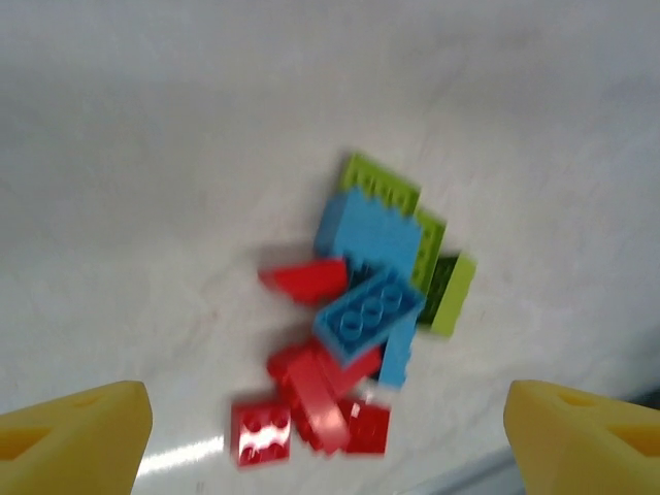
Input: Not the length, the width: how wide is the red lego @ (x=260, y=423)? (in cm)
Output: about 3.5 cm
